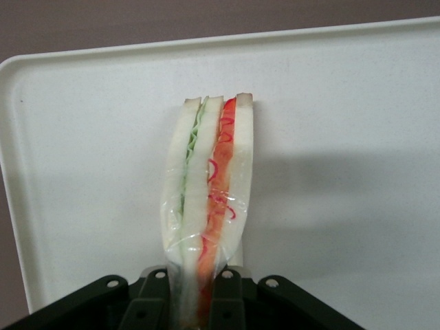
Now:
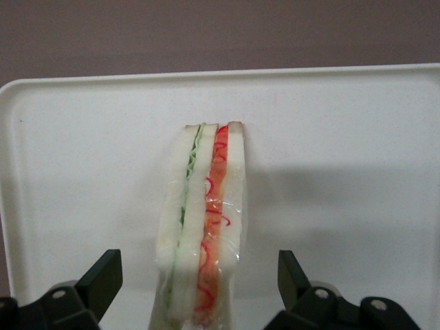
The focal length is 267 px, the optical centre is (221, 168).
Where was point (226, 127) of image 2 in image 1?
[234, 100]
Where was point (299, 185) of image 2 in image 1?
[315, 158]
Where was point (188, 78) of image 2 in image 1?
[192, 46]
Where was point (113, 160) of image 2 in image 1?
[117, 138]
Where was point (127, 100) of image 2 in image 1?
[129, 74]
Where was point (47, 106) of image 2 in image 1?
[47, 83]
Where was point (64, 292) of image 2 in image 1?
on the gripper
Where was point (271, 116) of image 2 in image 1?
[284, 84]
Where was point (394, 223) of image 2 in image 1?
[420, 196]
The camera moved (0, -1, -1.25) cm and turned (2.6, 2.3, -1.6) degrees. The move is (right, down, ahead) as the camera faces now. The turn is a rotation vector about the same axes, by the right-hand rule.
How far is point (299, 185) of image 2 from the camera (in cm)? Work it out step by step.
Match in image 1: (315, 158)
Lens distortion: small
Without the rotation = (315, 158) rotated by (-2.6, -2.3, 1.6) degrees = (303, 173)
Disparity in y = 173 − 185 = -12 px
Pixels from centre = 173 − 168 = 5 px
Depth = (focal length × move down − pixels from centre × move ahead) / disparity = (267 × (-1) − 5 × (-1.25)) / (-12) = (-267 − (-6.25)) / (-12) = -260.75 / (-12) = 21.7 cm
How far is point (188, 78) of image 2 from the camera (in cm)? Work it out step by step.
Match in image 1: (192, 46)
Lens distortion: small
Without the rotation = (192, 46) rotated by (-2.6, -2.3, 1.6) degrees = (185, 59)
Disparity in y = 59 − 78 = -19 px
Pixels from centre = 59 − 168 = -109 px
Depth = (focal length × move down − pixels from centre × move ahead) / disparity = (267 × (-1) − (-109) × (-1.25)) / (-19) = (-267 − 136.25) / (-19) = -403.25 / (-19) = 21.2 cm
